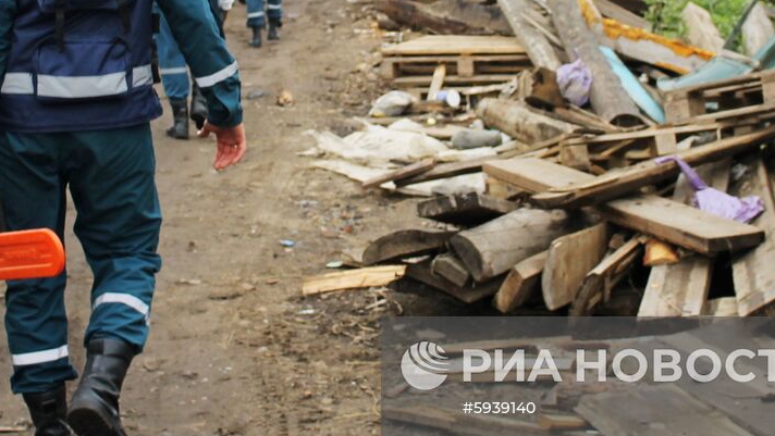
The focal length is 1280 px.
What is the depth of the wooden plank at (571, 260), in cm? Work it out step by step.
Endpoints: (605, 221), (546, 306)
True span ≈ 42.7 cm
Apparent span = √((605 - 546)² + (306 - 221)²) = 103 px
Distance from the camera = focal length · true span / apparent span = 1280 · 42.7 / 103 = 530.6 cm
